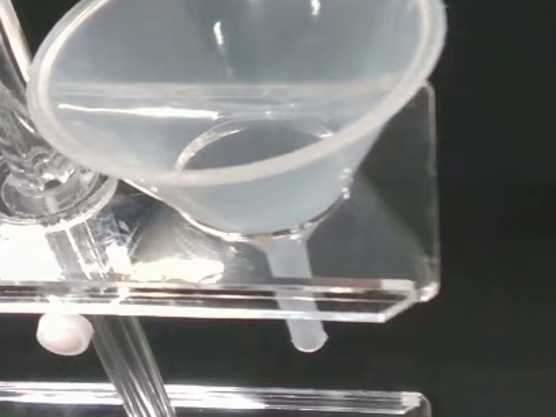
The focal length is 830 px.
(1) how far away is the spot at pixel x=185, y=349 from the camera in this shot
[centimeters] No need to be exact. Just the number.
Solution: 39
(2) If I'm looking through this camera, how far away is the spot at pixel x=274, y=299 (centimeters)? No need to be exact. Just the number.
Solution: 18
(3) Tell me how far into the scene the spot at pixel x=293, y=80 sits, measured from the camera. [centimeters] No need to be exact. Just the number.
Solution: 22
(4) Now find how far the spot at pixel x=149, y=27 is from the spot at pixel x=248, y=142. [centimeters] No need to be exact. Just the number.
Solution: 4
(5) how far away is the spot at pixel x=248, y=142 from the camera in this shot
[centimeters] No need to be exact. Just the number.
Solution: 21
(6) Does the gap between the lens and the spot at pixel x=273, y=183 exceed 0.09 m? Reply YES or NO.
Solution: YES
